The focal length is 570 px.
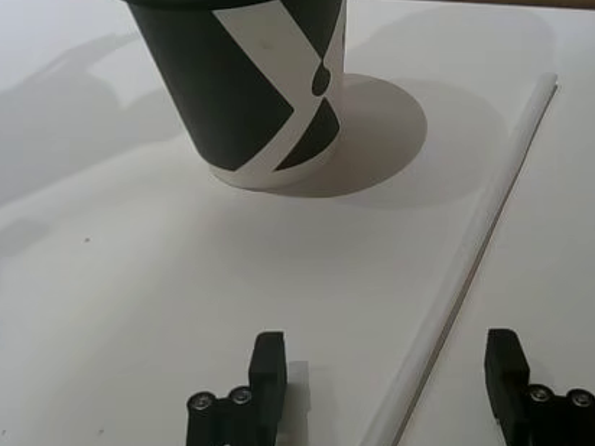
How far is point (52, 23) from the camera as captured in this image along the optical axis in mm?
383

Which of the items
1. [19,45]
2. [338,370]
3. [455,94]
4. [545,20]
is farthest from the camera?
[19,45]

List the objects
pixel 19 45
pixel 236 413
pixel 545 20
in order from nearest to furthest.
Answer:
pixel 236 413 → pixel 545 20 → pixel 19 45

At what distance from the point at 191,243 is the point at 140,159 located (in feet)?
0.208

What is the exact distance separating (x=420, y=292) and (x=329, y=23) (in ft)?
0.328

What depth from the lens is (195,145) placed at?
243mm

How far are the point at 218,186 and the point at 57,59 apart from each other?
0.542 ft

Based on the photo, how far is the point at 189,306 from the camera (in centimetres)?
21.0

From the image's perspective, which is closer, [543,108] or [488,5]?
[543,108]

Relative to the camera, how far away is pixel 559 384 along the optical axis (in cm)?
17.1

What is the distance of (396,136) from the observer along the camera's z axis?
0.262m

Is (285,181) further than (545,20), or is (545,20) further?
(545,20)

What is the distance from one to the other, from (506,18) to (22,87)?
27.8cm

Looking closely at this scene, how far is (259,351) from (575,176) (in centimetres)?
15.6

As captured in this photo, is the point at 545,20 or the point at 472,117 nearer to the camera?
the point at 472,117

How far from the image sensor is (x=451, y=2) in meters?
0.342

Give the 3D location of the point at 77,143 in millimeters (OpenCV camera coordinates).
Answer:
(-107, -39, 287)

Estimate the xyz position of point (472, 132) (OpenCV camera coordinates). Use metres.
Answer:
(0.081, -0.042, 0.257)

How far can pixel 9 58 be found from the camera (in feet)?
1.168

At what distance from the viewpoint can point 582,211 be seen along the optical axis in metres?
0.219

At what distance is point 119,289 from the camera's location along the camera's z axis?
219mm

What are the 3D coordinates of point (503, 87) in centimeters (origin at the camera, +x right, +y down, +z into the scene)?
(10.4, -6.8, 27.8)
